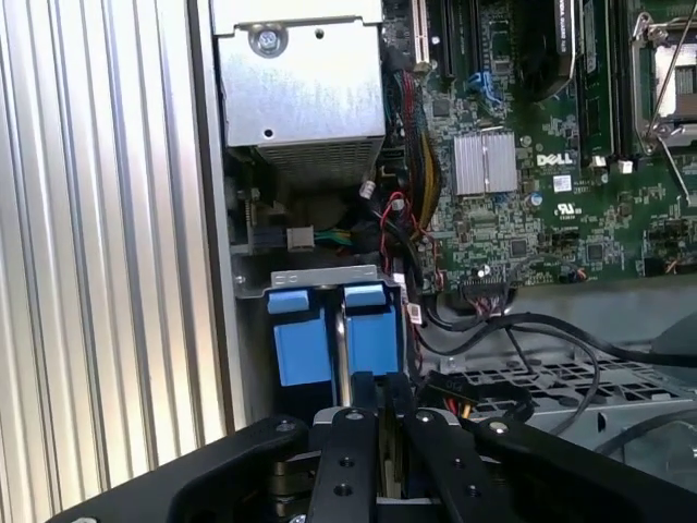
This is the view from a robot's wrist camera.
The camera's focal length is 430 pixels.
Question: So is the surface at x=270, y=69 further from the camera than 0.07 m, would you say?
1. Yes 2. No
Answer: 1. Yes

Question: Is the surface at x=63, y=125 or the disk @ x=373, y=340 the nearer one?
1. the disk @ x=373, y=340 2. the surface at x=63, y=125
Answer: 1. the disk @ x=373, y=340

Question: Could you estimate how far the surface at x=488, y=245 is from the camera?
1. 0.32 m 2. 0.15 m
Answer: 1. 0.32 m

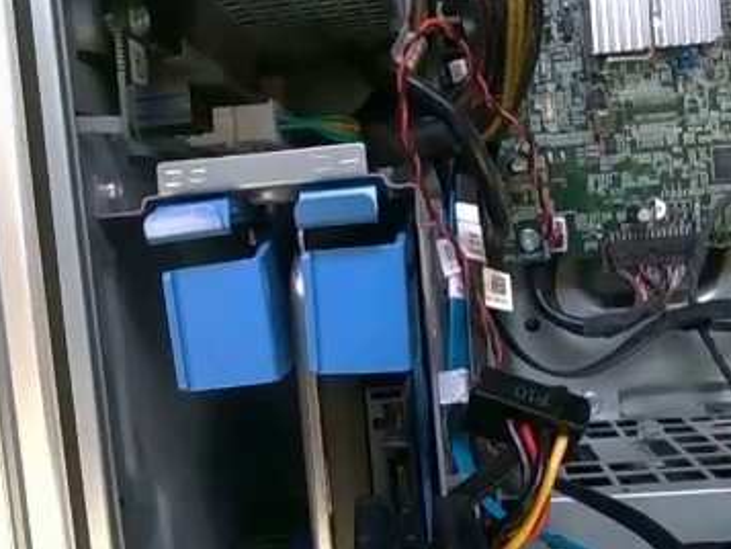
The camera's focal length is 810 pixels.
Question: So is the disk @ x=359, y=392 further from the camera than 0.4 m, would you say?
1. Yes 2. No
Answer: 2. No

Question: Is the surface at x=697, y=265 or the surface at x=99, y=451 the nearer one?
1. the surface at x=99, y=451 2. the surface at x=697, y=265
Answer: 1. the surface at x=99, y=451

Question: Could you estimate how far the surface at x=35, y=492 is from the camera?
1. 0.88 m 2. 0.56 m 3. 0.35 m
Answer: 3. 0.35 m

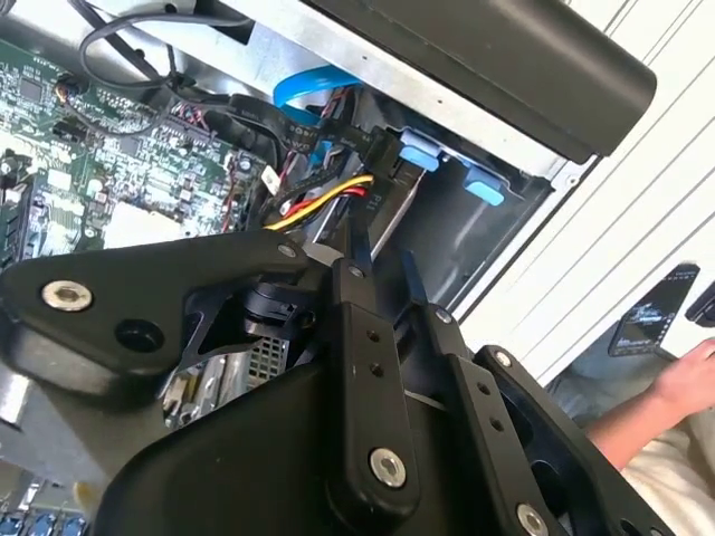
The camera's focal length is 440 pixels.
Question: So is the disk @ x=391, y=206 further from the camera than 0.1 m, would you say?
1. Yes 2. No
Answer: 1. Yes

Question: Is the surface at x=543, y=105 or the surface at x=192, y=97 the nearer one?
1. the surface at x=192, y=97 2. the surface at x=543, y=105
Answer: 2. the surface at x=543, y=105

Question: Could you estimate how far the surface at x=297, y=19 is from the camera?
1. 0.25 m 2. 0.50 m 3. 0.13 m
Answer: 3. 0.13 m

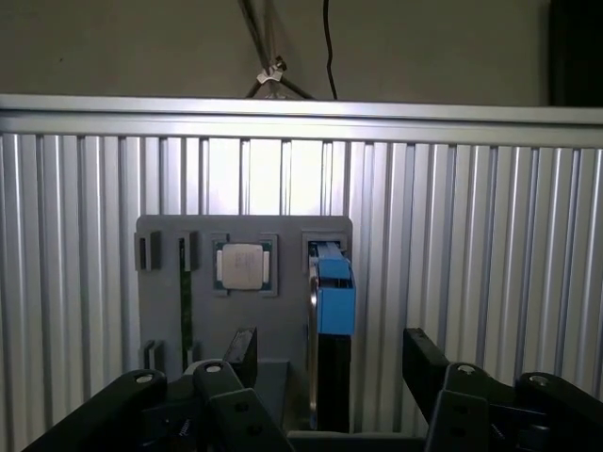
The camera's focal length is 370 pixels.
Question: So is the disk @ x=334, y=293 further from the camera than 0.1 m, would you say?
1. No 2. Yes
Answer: 2. Yes

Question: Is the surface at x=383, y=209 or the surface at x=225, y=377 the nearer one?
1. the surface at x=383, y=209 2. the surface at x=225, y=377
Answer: 2. the surface at x=225, y=377

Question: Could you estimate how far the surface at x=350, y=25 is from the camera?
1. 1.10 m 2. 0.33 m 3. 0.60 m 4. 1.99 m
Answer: 1. 1.10 m

